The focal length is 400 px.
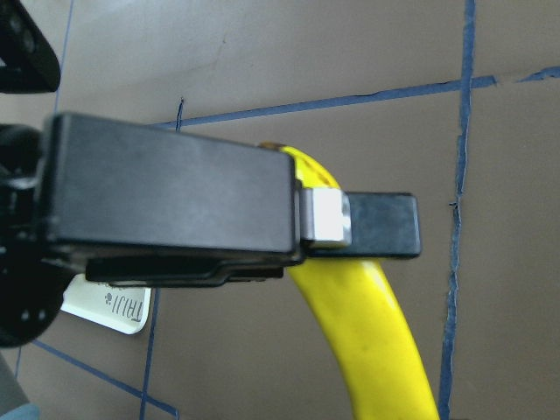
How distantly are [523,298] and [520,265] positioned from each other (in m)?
0.03

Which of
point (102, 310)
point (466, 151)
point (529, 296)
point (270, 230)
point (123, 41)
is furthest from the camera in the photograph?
point (123, 41)

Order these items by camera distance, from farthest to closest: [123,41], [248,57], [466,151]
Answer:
[123,41] → [248,57] → [466,151]

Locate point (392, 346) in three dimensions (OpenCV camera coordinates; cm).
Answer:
(3.0, 3.7, 11.0)

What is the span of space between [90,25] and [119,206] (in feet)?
2.92

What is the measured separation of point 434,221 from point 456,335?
10.0cm

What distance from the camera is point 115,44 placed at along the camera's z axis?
2.414 feet

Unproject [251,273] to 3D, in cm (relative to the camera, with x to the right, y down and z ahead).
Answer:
(-0.8, 1.7, 10.6)

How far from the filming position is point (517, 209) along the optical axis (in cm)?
33.3

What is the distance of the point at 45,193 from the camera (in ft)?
0.22

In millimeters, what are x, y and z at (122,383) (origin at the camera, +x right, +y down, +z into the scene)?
(-236, 261, 602)

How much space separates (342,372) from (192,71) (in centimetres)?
56.5

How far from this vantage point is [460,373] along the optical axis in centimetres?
34.3

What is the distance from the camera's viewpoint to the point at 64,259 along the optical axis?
0.08 m

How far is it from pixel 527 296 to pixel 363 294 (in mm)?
277

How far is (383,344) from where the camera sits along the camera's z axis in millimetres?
110

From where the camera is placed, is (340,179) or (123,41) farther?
(123,41)

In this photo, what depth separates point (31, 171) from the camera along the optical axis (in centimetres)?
10.6

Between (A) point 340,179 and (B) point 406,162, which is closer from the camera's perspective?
(B) point 406,162

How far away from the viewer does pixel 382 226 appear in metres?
0.10

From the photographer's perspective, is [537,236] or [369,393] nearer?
[369,393]

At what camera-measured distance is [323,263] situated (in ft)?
0.36

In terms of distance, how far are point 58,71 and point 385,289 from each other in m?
0.16
